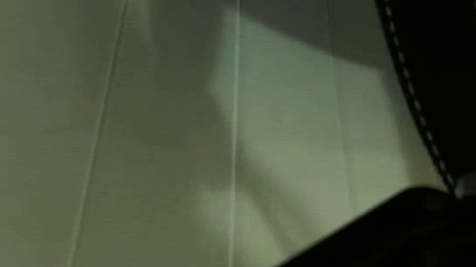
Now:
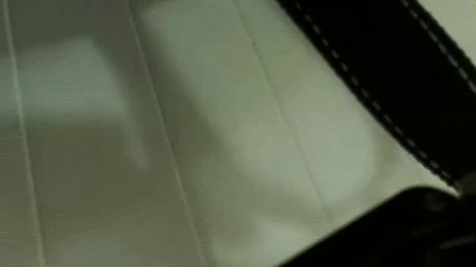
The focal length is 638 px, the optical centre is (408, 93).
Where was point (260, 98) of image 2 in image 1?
out of view
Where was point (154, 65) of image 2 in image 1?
hidden
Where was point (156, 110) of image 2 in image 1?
out of view
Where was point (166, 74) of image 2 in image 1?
hidden
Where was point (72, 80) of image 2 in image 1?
[275, 235]
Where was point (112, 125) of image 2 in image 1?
out of view
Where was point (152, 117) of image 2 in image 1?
out of view
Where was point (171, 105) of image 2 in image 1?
out of view
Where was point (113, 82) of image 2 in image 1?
hidden
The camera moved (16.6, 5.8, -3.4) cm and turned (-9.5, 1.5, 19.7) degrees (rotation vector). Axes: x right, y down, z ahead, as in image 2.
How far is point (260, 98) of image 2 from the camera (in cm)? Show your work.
Match in image 1: out of view, so can't triangulate
Depth by eye ≈ 49.8 cm
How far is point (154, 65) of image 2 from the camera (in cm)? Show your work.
Match in image 1: hidden, so can't triangulate
Depth by eye ≈ 48.4 cm
